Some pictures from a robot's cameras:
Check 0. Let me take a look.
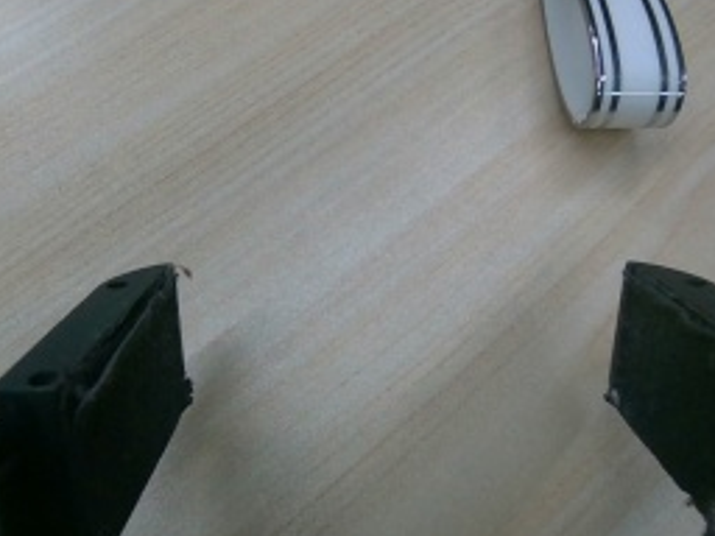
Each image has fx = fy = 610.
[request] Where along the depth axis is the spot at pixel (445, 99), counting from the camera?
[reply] 5.3 in
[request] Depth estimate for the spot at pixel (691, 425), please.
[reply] 3.0 in
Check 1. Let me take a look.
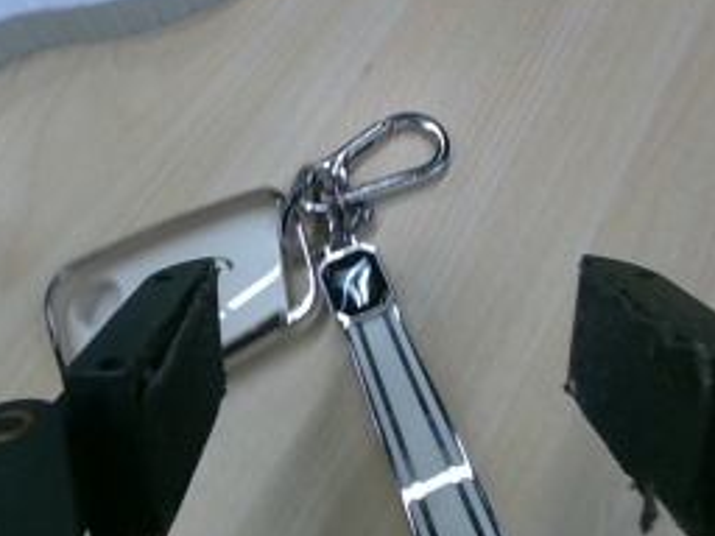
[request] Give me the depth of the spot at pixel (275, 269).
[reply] 6.3 in
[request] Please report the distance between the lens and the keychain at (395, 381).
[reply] 5.6 in
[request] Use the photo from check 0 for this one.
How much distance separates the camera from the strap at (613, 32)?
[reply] 4.7 in
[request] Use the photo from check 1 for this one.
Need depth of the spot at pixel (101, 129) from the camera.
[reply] 7.1 in
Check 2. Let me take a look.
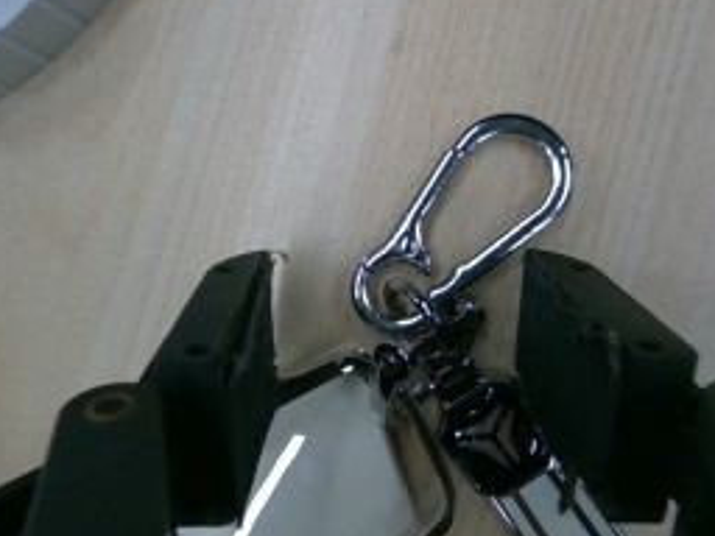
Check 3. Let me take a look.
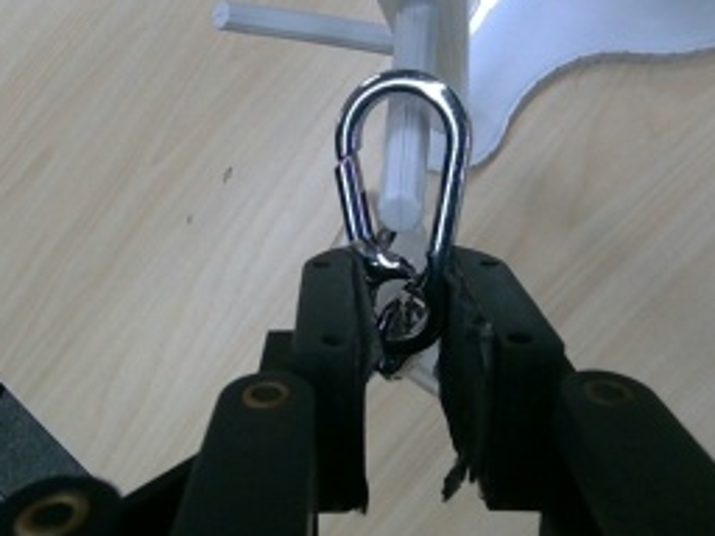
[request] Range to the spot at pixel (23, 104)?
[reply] 13.5 in
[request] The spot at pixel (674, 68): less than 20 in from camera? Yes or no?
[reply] Yes
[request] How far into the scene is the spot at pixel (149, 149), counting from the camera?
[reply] 13.1 in
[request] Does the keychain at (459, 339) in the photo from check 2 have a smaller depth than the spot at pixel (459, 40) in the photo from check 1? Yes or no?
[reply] Yes
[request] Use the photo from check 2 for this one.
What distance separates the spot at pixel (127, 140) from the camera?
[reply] 4.6 in
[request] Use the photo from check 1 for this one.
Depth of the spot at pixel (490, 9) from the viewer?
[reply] 7.4 in
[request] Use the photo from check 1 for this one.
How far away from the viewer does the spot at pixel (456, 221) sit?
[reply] 6.5 in
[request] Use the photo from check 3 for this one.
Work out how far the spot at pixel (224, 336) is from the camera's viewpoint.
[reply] 13.2 in
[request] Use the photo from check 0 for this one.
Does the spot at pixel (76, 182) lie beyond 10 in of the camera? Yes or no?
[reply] No
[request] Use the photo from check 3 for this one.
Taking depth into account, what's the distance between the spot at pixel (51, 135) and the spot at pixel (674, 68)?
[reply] 13.0 in
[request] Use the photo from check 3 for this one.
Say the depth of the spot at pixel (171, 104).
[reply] 12.9 in
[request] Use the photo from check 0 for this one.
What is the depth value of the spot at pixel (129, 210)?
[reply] 4.9 in
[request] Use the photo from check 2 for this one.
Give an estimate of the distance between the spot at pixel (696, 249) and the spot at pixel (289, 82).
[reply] 3.1 in
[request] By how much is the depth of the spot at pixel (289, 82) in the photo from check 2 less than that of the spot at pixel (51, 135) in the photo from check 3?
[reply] 9.1 in
